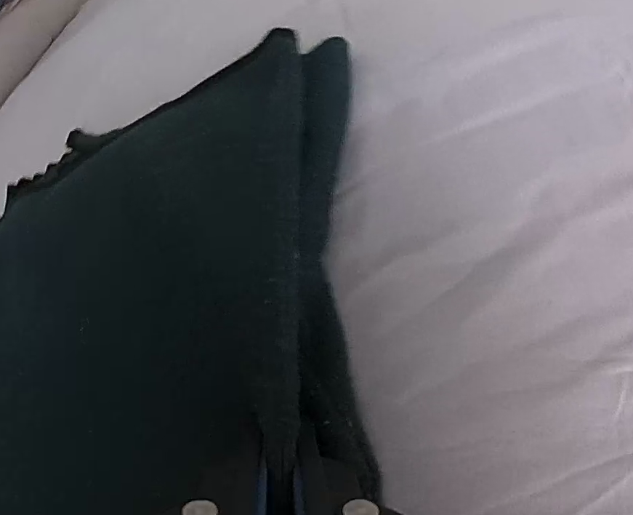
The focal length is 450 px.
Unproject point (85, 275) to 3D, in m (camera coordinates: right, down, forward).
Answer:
(-0.105, 0.006, 0.185)

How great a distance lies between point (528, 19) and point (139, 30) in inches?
18.59

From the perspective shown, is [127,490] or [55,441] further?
[55,441]

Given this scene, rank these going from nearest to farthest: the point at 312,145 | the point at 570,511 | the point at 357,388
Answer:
1. the point at 570,511
2. the point at 357,388
3. the point at 312,145

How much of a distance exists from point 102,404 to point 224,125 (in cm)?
12.8

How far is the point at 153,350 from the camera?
14.7 cm

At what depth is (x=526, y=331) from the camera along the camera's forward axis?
4.16 inches

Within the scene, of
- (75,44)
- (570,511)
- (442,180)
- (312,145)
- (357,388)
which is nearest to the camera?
(570,511)

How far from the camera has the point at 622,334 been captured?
0.092 m

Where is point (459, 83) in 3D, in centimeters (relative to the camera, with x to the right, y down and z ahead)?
(5.9, -7.2, 16.7)

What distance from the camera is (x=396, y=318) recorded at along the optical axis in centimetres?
12.6

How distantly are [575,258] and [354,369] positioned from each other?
71 millimetres

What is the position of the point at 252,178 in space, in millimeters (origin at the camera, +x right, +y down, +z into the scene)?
(-24, -30, 164)

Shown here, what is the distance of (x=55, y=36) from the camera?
3.383 ft

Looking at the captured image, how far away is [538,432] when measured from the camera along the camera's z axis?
91mm

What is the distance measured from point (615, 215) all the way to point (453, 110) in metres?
0.075

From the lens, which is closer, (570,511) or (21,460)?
(570,511)

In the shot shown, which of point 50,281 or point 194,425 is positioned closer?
point 194,425

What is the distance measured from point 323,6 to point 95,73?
0.340m

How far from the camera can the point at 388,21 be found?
219 millimetres

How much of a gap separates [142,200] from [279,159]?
0.225ft

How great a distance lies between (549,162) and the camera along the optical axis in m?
0.128

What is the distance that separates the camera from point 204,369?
5.29 inches
